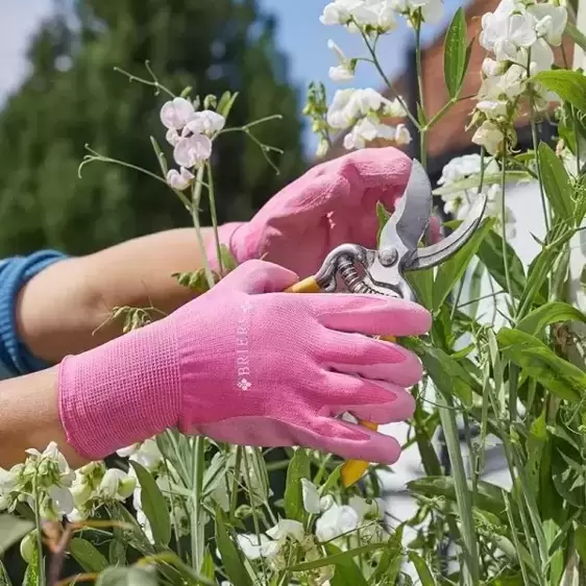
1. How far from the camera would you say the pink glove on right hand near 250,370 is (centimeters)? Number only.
78.5
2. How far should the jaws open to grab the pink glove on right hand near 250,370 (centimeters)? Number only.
9.8
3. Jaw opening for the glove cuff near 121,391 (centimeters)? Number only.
6.1
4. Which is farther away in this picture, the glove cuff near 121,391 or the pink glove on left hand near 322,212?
pink glove on left hand
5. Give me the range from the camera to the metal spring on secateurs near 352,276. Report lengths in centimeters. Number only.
79.7
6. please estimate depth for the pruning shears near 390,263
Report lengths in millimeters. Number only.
777
